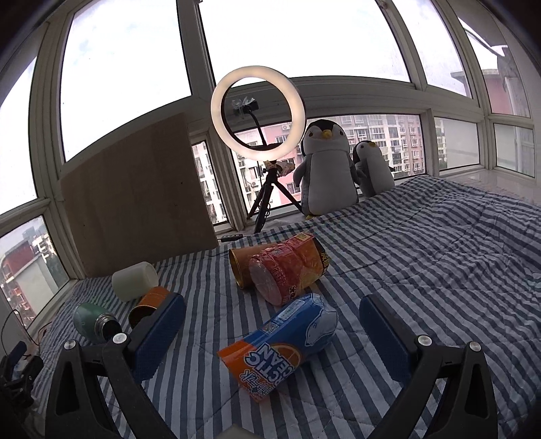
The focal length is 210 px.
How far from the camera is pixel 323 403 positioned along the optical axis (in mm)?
145

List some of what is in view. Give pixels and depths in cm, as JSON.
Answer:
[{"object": "tripod", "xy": [263, 204], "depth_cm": 55.4}, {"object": "red printed cup", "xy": [287, 274], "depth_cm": 26.7}, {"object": "copper cup", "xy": [240, 267], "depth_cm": 32.3}, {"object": "blue-and-orange printed cup", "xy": [281, 344], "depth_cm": 16.9}, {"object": "striped bedcover", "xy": [423, 270], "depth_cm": 26.8}]

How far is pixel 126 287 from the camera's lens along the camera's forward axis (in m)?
0.36

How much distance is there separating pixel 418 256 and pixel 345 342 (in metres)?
0.22

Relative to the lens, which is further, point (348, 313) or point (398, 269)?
point (398, 269)

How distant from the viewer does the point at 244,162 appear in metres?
0.63

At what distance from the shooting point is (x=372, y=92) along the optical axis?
1.788 feet

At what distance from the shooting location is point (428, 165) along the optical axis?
72.7cm

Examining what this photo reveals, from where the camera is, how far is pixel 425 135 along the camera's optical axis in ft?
2.21

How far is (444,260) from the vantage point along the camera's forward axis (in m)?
0.26

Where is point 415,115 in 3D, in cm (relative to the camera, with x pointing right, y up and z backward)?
(64.5, 53.3, -65.2)

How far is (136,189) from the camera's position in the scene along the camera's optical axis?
0.51 metres

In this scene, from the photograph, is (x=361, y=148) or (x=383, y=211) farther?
(x=361, y=148)

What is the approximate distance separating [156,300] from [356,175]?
2.022ft

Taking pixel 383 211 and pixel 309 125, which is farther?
pixel 309 125

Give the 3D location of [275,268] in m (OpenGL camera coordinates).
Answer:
(0.005, -0.044, -0.264)

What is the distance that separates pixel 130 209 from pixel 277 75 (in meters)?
0.53

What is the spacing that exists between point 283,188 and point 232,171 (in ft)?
0.54
